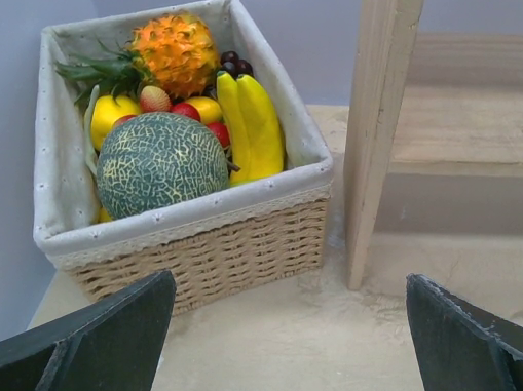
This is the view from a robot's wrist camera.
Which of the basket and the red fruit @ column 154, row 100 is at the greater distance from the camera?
red fruit
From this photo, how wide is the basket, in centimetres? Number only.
25.1
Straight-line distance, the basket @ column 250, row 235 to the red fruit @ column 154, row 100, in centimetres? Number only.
21.0
